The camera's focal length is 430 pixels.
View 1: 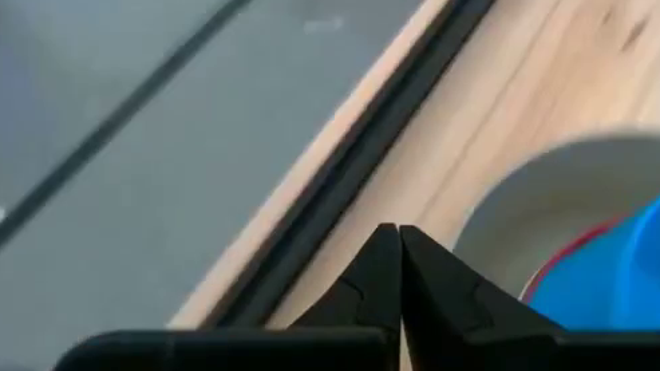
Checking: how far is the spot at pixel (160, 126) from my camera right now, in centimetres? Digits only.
137.8

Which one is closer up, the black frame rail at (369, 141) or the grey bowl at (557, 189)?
grey bowl

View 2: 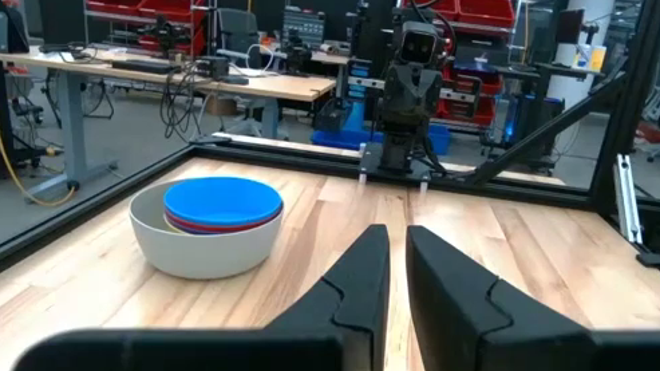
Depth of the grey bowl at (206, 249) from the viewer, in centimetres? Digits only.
41.5

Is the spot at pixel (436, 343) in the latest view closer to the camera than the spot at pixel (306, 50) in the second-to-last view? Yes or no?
yes

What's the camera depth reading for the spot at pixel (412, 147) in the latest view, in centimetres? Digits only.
77.5

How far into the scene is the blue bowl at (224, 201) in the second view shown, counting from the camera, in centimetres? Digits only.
50.6

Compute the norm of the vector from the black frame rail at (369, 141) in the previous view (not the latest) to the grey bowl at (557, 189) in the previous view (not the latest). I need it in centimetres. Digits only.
9.2

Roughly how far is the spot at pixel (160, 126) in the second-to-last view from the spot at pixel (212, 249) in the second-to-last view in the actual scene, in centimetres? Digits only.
45.6

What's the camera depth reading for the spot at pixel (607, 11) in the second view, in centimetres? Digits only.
418.3

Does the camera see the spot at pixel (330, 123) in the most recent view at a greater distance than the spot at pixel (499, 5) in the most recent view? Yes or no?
no

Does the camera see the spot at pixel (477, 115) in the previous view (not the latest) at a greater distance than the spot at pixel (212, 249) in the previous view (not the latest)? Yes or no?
no

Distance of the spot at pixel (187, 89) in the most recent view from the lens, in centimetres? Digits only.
239.2

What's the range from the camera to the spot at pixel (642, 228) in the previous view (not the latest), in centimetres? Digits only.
13.1

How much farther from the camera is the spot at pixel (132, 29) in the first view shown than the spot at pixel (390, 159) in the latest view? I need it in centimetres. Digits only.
82.1

